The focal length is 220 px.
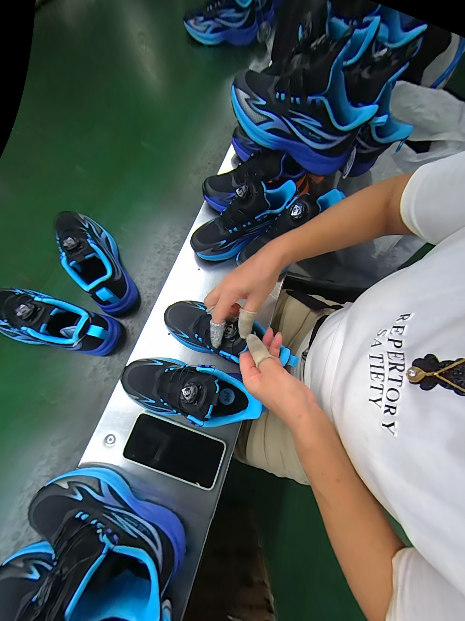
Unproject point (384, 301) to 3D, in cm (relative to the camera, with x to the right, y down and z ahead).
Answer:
(16.2, -1.0, 23.2)

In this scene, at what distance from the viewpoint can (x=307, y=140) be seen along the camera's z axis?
0.371 m

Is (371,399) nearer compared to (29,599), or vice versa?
(371,399)

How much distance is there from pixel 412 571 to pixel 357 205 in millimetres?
368

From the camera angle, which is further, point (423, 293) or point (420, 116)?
point (420, 116)

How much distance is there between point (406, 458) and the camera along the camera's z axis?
17.1 centimetres

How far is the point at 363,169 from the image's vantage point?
0.445 metres

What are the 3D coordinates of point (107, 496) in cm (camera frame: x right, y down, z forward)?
(-18.3, 27.1, 31.8)

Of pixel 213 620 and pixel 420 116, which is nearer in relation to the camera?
pixel 213 620

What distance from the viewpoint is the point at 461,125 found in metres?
0.787

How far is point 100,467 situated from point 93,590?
0.443 ft

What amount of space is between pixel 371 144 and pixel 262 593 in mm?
1059

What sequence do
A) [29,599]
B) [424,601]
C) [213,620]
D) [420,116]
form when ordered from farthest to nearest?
1. [420,116]
2. [213,620]
3. [29,599]
4. [424,601]

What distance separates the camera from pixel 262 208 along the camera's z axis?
0.395 metres

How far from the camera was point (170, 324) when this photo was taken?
1.271 feet

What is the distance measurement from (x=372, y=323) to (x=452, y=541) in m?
0.162

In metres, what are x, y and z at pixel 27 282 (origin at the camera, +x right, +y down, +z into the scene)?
(-0.830, -0.114, 0.883)

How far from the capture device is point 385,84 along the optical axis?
1.052 feet

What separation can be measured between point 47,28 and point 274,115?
1.318 meters

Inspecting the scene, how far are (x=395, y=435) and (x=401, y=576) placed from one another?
12.9 centimetres

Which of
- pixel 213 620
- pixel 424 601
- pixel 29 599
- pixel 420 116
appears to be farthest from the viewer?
pixel 420 116

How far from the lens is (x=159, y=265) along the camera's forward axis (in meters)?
0.492

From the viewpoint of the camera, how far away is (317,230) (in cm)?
29.0
